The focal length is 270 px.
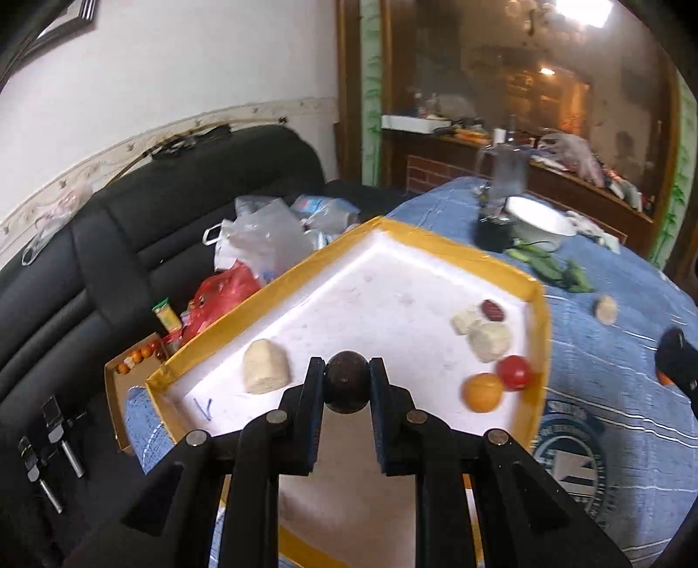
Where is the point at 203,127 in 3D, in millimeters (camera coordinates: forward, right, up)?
(812, -575, 673)

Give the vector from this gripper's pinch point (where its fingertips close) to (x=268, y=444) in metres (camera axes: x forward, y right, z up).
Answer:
(-0.067, -0.021, -0.005)

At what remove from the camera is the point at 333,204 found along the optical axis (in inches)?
33.98

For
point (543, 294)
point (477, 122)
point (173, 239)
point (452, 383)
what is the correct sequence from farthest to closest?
point (477, 122)
point (173, 239)
point (543, 294)
point (452, 383)

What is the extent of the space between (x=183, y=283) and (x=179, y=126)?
2.086 ft

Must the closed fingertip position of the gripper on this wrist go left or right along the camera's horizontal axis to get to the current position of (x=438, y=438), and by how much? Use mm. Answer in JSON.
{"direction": "right", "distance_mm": 26}

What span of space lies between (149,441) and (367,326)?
0.223 m

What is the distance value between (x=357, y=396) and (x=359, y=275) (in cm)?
20.4

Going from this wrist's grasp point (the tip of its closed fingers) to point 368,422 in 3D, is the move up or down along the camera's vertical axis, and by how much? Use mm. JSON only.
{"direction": "down", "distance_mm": 56}

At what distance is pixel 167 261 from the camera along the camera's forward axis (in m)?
0.696

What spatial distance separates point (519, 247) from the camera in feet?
1.161

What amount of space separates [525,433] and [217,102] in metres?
1.306

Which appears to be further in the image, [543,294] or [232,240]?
[232,240]

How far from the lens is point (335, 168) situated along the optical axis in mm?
1491

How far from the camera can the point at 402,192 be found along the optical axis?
113.2cm

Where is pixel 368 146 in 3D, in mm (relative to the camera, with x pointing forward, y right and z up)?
(1269, 118, 786)

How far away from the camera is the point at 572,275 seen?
0.287 m

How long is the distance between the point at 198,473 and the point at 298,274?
0.681 feet

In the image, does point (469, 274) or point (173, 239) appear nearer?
point (469, 274)

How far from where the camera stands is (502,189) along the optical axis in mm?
450

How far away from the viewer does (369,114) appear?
114.8cm

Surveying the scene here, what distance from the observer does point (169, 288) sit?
68.9 centimetres

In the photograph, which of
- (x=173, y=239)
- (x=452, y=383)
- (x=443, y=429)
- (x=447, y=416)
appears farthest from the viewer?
(x=173, y=239)

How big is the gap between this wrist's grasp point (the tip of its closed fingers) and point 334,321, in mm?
119

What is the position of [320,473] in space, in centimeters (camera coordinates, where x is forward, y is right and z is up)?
(14.7, -1.7, -11.6)

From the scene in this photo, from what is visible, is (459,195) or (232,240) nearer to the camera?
(459,195)

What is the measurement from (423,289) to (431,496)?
0.257 meters
